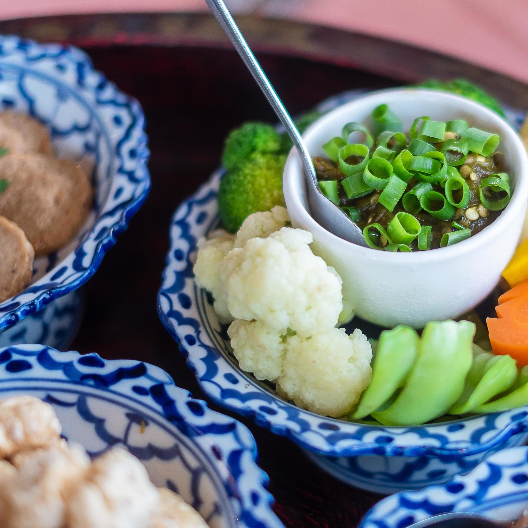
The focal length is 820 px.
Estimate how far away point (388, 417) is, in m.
0.253
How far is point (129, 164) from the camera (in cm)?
30.8
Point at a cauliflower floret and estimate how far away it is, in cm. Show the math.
Location: (282, 284)
Endpoints: (223, 259), (340, 311)
Span in pixels = √((340 - 223)² + (311 - 259)²) = 128 px
Real span ≈ 3.9 cm
Distance = focal length · real span / span in pixels = 820 · 3.9 / 128 = 25.0 cm
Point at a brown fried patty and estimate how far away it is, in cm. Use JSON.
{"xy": [40, 198], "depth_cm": 30.4}
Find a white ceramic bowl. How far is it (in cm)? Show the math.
Location: (414, 271)
Endpoints: (402, 88), (424, 323)
Span in pixels = √((424 - 402)² + (323 - 88)²) = 236 px
Real span ≈ 7.6 cm
Distance = focal length · real span / span in pixels = 820 · 7.6 / 236 = 26.4 cm
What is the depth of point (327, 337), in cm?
25.5
